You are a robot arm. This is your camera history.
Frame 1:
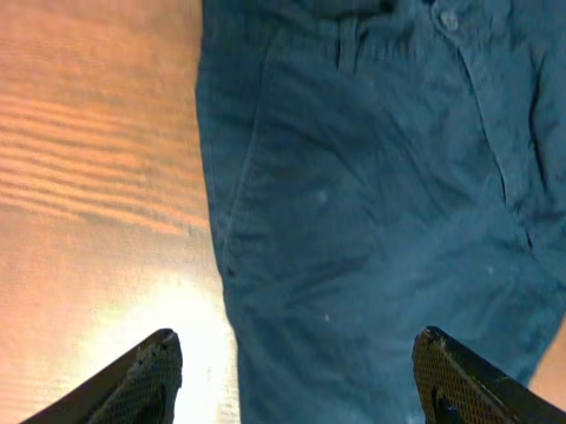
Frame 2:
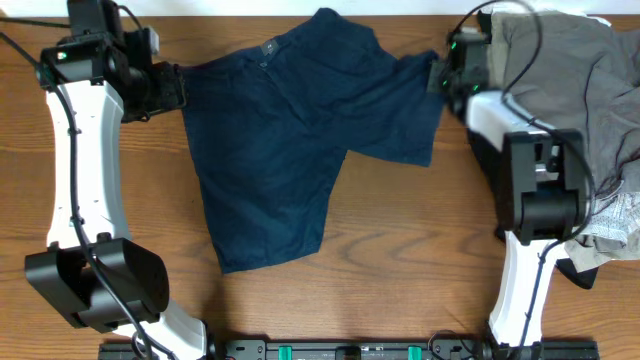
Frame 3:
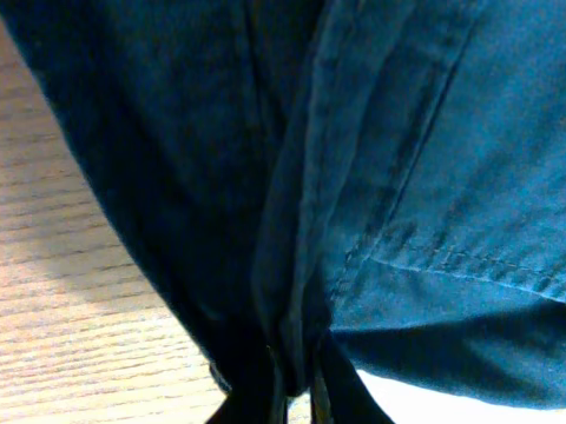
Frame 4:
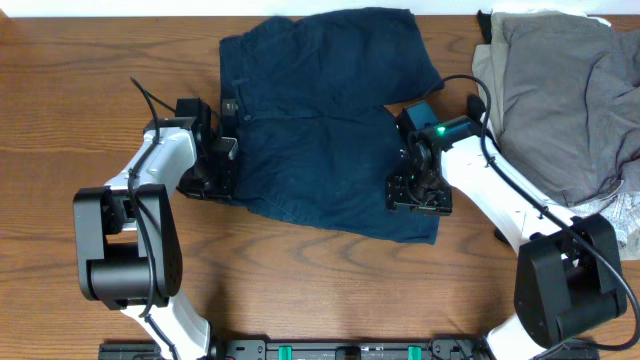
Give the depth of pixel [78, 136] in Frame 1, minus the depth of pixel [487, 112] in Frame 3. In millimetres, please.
204 mm

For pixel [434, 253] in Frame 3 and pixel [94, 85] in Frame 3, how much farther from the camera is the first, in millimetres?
24 mm

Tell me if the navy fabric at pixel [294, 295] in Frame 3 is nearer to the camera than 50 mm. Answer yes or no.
no

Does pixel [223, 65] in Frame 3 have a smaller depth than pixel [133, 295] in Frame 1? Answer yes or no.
yes

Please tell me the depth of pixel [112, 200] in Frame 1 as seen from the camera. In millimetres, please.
292 mm

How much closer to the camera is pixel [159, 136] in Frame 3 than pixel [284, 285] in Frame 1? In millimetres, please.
232 mm

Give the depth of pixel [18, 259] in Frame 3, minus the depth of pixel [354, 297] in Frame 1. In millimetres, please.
-229 mm

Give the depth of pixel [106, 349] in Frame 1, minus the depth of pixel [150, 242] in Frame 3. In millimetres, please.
211 mm

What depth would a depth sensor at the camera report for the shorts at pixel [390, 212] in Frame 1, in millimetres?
313 mm

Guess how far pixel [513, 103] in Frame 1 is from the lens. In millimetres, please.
325 mm

